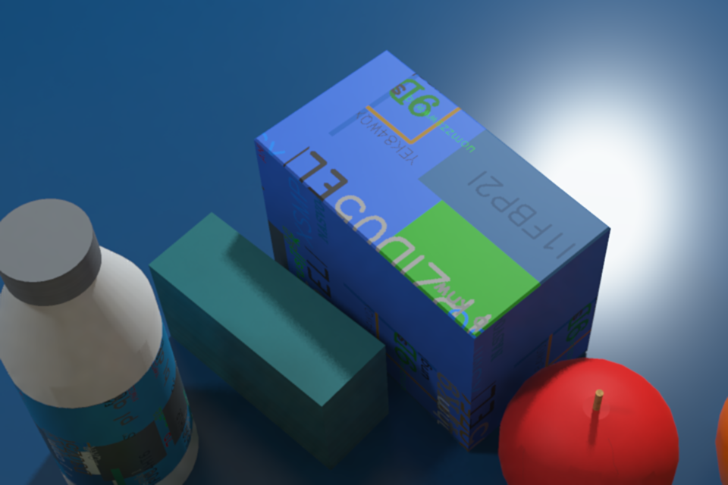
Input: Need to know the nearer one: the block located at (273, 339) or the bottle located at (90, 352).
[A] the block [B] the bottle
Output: B
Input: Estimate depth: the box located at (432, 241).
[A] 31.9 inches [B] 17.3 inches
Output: B
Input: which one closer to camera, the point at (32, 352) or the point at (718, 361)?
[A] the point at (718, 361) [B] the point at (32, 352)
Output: B
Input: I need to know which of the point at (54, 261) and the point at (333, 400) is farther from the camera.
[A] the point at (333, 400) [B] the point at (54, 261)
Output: A
